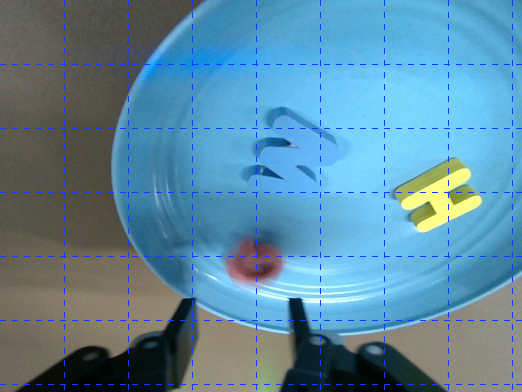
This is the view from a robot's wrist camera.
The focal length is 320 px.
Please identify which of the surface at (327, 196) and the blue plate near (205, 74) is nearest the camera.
blue plate near (205, 74)
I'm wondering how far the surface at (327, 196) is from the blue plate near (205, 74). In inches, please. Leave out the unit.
3.1
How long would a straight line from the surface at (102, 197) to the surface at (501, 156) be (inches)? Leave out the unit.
7.4
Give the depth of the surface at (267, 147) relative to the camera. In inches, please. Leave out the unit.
5.1
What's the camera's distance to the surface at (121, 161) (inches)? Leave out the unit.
4.6
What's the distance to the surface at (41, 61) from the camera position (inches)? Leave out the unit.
4.6
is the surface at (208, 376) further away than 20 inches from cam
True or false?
False.
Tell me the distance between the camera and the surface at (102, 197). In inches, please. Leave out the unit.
6.2
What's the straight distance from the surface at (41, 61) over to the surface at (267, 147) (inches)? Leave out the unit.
3.6
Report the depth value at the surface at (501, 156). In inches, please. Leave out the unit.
5.4
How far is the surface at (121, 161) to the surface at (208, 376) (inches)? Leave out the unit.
10.1
